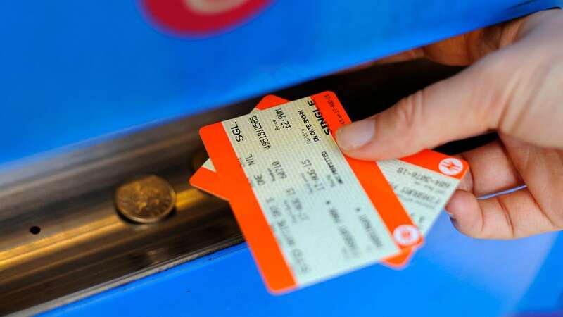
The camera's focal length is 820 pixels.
1. the depth at the coin at pixel x=146, y=199 (meters)? Number only.
0.303
2. What's the camera depth reading for the surface at x=123, y=211 (meters)? Number only.
0.301
3. The surface at x=539, y=255 further away than the surface at x=20, y=116?
yep
4. Along the viewing direction, how far away is the surface at x=539, y=210 (meters)? Number only.
0.305
5. Next, the distance between the surface at x=539, y=255 and the coin at pixel x=146, y=199. Use meters. Number only.
0.167
6. I'd like to know the distance between the surface at x=20, y=116 and the surface at x=539, y=210. Use meters. Number only.
0.193
